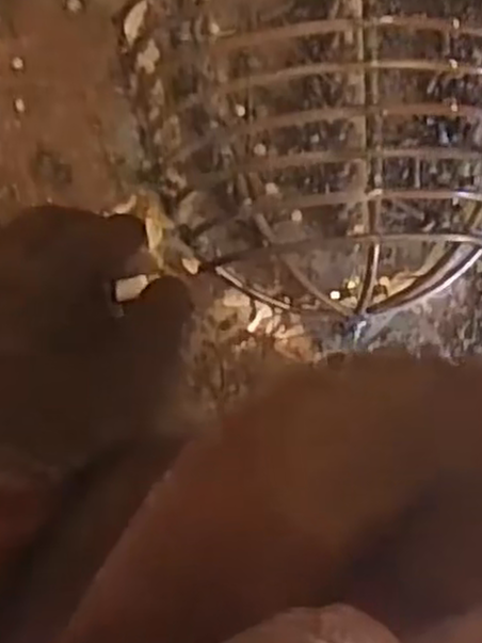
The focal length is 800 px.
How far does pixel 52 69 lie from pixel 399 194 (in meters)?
0.211

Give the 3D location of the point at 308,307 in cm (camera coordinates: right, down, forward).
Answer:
(4.1, -0.9, 47.2)

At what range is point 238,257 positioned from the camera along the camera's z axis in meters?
0.469

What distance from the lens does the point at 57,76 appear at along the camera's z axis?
457 millimetres

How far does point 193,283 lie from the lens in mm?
471

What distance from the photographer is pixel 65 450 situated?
0.401 metres

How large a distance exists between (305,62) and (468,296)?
0.171 meters

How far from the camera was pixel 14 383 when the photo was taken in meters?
0.412

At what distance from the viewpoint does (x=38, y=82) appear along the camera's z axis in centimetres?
45.7

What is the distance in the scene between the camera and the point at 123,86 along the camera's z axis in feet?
1.508

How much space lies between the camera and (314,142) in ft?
1.515

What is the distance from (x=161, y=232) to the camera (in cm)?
46.7

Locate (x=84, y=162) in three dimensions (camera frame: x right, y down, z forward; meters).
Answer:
(-0.088, -0.092, 0.464)

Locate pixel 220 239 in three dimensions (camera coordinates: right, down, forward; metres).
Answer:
(-0.011, -0.049, 0.466)
